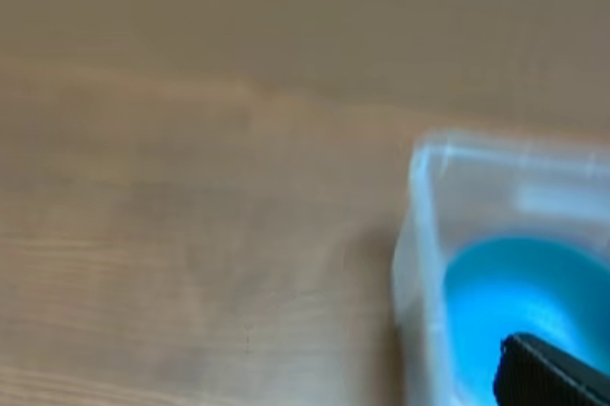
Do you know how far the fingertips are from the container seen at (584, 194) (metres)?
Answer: 0.433 meters
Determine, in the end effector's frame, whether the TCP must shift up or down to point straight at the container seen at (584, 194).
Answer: down
